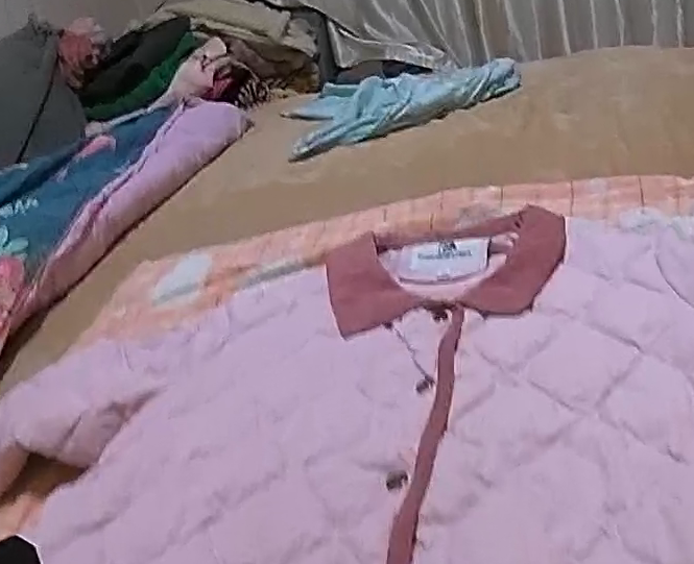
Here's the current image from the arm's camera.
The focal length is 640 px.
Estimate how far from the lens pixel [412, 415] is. 0.42 meters
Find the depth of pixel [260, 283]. 0.75 meters
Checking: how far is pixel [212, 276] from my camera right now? 0.81 meters
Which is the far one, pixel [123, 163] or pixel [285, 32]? pixel [285, 32]
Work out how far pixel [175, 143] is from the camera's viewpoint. 1.45 meters
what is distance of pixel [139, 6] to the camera 2.90 meters
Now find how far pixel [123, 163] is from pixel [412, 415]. 1.08 meters
